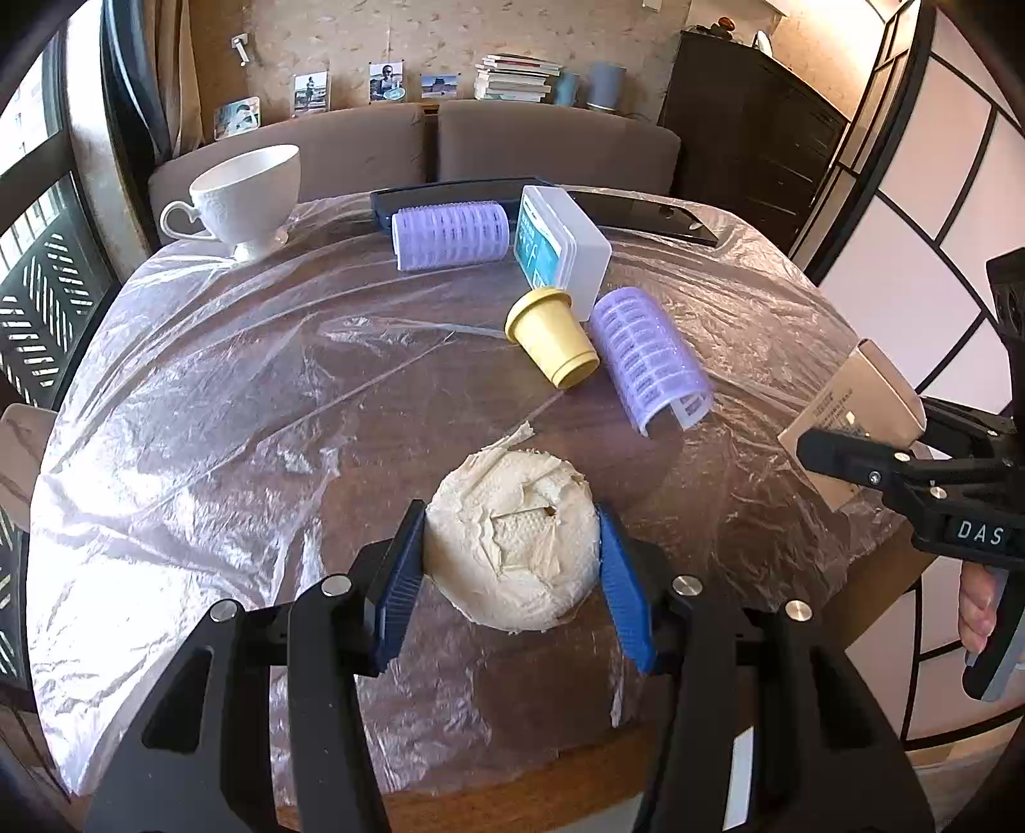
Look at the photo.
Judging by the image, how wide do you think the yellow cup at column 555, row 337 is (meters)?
0.03 meters
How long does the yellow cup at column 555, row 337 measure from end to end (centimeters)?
4 centimeters
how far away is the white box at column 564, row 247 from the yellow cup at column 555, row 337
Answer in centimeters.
4 centimeters
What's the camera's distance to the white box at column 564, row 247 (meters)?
0.17 meters
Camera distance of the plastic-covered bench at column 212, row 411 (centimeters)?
15 centimeters
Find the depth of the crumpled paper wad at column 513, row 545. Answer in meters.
0.09 meters
